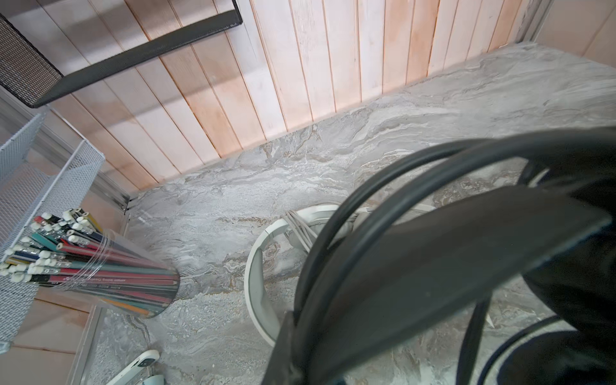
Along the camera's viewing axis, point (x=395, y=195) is 6.3 centimeters out.
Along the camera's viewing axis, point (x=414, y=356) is 25.6 centimeters out.
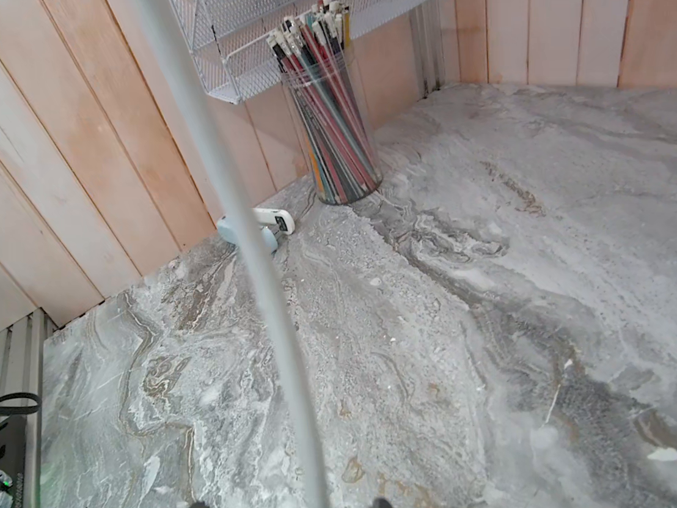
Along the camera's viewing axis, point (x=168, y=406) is 32.5 centimeters out.
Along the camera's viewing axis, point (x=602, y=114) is 49.5 centimeters out.
